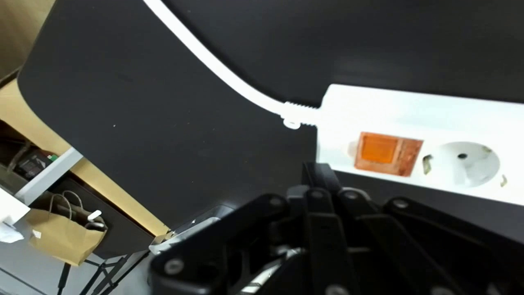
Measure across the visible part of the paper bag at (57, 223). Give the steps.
True size ≈ 25.5 cm
Edge pixels: (39, 208), (90, 252)
Size in the image = √((90 - 39)² + (252 - 208)²) = 67 px
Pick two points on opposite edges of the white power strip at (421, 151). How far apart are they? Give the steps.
True size ≈ 6.1 cm
Edge pixels: (418, 185), (428, 94)
Size in the image = √((428 - 418)² + (185 - 94)²) = 92 px
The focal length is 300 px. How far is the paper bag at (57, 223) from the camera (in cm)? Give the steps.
Distance = focal length · true size / size in the image = 300 · 25.5 / 67 = 114.2 cm
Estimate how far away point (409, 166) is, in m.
0.196
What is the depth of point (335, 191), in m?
0.136
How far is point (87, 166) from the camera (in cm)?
105.0
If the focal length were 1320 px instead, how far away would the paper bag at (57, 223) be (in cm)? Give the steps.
Distance = focal length · true size / size in the image = 1320 · 25.5 / 67 = 502.4 cm
